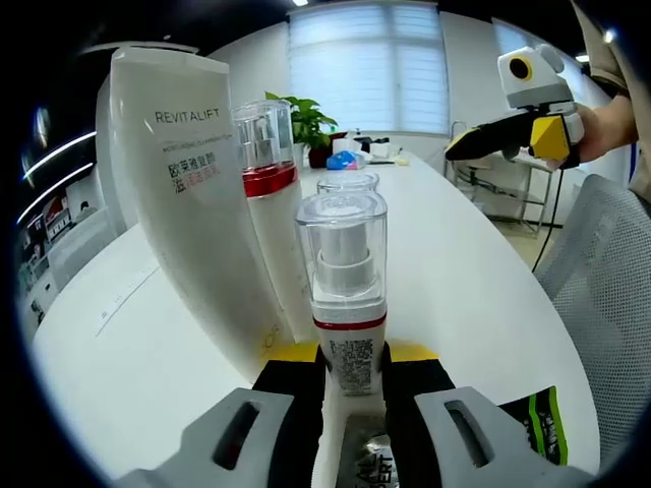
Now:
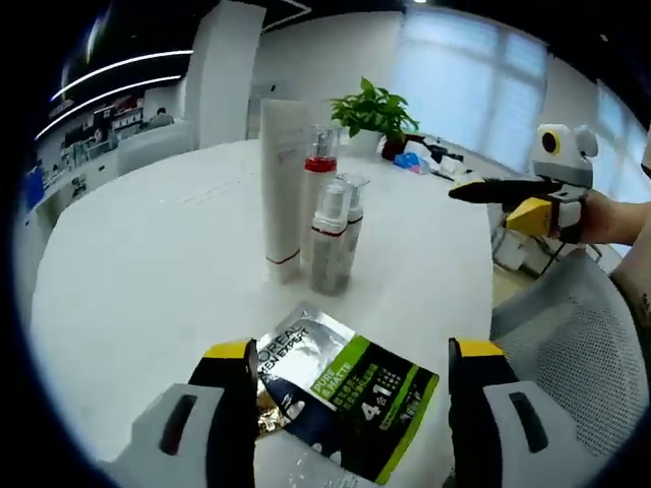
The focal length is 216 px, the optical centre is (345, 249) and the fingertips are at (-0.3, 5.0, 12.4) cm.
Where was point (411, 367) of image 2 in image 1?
[529, 401]
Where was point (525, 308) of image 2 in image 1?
[566, 260]
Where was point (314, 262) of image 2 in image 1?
[343, 369]
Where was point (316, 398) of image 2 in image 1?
out of view
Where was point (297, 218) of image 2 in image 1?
[259, 285]
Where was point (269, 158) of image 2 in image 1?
[152, 181]
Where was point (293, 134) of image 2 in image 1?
[196, 121]
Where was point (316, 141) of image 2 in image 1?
[249, 138]
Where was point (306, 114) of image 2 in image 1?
[223, 82]
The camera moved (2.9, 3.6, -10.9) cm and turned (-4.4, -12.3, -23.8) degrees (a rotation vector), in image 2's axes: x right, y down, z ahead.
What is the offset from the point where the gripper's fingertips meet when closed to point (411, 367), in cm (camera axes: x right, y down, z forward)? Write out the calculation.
Match in image 1: (529, 401)
Lens distortion: too large to triangulate
Depth by eye ≈ 17.3 cm
Right of the camera ≈ 6.1 cm
Down from the camera ≈ 11.0 cm
Offset = (right, down, depth) − fingertips = (6.1, 11.0, 17.3) − (-0.3, 5.0, 12.4) = (6.4, 6.0, 4.9) cm
Between the fingers? no
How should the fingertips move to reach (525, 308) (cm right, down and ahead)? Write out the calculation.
Match in image 1: (566, 260)
Lens distortion: too large to triangulate
Depth by eye ≈ 20.7 cm
Right of the camera ≈ 24.3 cm
Down from the camera ≈ 7.9 cm
Offset = (right, down, depth) − fingertips = (24.3, 7.9, 20.7) − (-0.3, 5.0, 12.4) = (24.6, 2.9, 8.3) cm
Between the fingers? no
